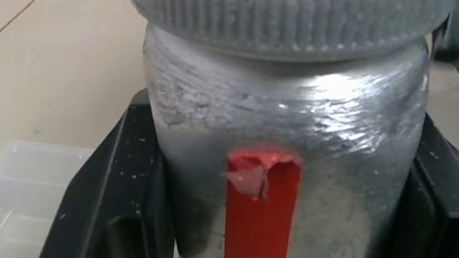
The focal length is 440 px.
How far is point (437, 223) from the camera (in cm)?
6.1
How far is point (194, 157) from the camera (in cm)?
6.3
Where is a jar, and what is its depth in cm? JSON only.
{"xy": [334, 65], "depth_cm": 5.4}
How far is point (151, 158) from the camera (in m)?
0.068
